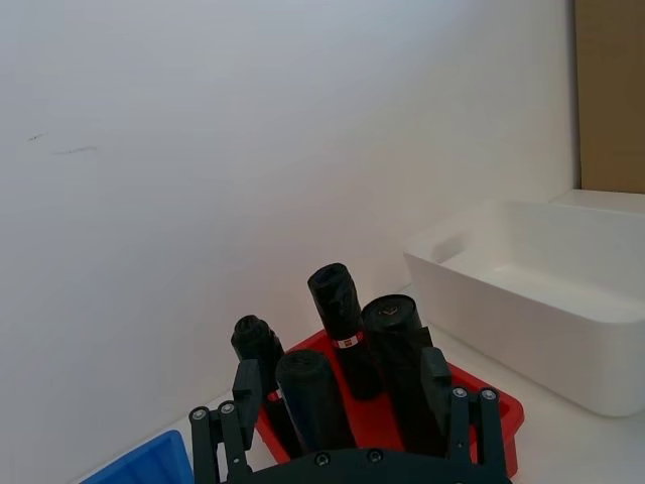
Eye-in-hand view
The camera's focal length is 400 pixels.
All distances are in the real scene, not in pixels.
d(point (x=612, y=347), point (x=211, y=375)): 45 centimeters
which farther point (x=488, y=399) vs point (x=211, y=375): Point (x=211, y=375)
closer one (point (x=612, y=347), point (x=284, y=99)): Point (x=612, y=347)
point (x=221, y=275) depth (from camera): 51 centimeters
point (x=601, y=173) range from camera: 79 centimeters
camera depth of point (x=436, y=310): 52 centimeters
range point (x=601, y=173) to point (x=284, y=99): 67 centimeters
